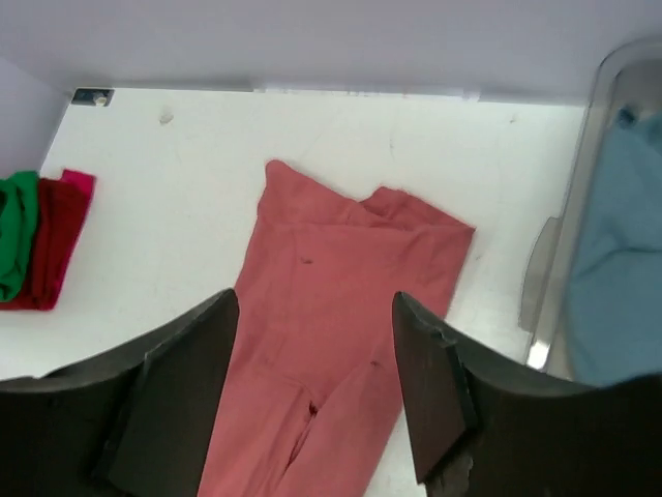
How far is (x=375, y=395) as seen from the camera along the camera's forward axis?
39.9cm

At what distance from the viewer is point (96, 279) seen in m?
0.589

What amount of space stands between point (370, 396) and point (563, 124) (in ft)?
1.064

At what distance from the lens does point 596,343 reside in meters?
0.325

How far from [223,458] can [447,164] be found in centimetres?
40.0

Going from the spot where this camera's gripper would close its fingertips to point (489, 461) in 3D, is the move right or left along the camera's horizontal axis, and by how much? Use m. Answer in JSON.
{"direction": "right", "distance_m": 0.032}

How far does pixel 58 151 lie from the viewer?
0.696 m

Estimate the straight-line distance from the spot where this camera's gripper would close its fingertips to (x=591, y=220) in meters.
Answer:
0.254

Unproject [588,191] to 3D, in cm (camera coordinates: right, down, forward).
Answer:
(19.1, -4.7, 29.8)

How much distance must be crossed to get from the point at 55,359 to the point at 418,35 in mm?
642

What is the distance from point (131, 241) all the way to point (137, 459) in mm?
564

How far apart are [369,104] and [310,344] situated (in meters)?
0.284

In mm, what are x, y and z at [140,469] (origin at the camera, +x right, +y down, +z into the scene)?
(-36, 41, 76)

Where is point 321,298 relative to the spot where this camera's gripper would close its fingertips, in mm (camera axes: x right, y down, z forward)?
(-5, 31, 287)

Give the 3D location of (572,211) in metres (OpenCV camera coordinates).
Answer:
(0.178, -0.032, 0.296)

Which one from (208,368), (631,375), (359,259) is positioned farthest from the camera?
(359,259)

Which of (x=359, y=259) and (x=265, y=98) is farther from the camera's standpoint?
(x=265, y=98)

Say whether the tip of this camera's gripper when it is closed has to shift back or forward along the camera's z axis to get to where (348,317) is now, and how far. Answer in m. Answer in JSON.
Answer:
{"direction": "forward", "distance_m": 0.273}

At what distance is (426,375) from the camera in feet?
0.337

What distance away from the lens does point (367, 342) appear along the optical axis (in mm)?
412

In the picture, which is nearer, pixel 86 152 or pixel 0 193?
pixel 0 193

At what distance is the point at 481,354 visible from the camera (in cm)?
8.9

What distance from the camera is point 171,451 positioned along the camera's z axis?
0.090m

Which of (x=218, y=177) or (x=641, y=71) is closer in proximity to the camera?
(x=641, y=71)

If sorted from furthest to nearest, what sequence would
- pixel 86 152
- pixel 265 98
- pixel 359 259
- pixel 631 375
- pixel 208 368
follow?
pixel 86 152, pixel 265 98, pixel 359 259, pixel 631 375, pixel 208 368

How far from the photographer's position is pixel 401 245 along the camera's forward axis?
413 millimetres

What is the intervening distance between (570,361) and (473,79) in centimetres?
29.9
